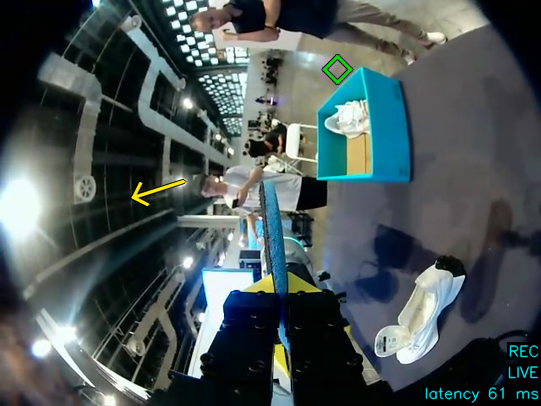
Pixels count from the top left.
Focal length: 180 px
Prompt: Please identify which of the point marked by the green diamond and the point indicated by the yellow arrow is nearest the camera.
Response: point marked by the green diamond

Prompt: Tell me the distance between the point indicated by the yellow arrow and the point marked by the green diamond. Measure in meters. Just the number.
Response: 5.36

